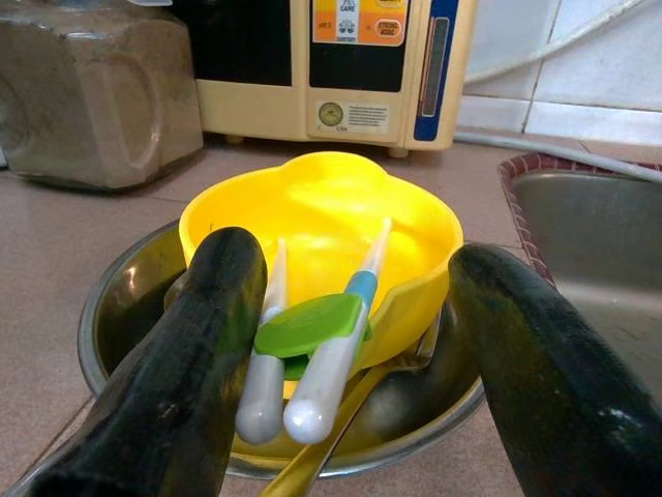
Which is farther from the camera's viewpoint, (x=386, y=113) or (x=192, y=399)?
(x=386, y=113)

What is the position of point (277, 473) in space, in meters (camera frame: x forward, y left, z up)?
(0.104, 0.014, -0.057)

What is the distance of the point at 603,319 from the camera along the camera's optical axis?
430mm

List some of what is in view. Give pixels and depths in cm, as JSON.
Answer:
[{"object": "steel dish", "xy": [124, 312], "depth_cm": 16.4}]

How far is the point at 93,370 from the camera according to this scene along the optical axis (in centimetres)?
13.3

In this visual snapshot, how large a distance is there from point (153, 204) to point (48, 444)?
181 mm

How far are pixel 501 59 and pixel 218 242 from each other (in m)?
0.448

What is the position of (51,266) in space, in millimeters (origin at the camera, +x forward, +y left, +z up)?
(226, 155, -11)

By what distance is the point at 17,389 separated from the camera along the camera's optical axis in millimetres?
158

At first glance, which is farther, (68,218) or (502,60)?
(502,60)

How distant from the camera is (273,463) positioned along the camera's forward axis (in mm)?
105

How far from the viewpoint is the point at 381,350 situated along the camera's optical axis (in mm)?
137

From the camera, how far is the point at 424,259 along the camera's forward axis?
0.629ft

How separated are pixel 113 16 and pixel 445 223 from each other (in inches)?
9.01

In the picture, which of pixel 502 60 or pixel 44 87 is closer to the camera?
pixel 44 87

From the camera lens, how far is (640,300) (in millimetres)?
444

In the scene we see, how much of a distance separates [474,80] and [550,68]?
78 mm

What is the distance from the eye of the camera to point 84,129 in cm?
26.1
